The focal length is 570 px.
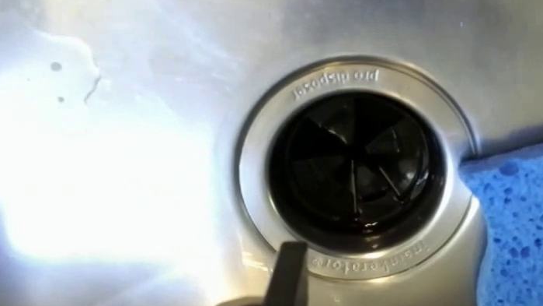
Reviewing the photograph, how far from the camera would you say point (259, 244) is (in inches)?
11.59

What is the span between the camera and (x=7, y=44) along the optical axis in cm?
26.6

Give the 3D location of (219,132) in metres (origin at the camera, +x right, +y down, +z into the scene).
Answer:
(-0.023, -0.009, 0.272)

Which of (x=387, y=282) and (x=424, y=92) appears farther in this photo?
(x=387, y=282)

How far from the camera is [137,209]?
0.292m

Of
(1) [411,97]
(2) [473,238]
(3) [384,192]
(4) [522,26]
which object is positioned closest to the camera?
(4) [522,26]

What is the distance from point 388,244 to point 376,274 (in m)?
0.017

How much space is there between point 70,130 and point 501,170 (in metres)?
0.199

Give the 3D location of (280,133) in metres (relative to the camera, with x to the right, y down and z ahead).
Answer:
(0.005, -0.009, 0.279)

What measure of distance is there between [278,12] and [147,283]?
15.7 centimetres

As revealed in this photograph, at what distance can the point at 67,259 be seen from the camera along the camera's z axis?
0.307m

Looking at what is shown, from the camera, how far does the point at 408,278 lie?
0.292m

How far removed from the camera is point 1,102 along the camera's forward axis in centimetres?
27.6

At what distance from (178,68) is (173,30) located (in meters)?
0.016

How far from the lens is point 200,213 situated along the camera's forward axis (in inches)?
11.41

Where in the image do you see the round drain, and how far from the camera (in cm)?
[356,171], 30.9 cm

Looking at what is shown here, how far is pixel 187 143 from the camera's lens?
275mm
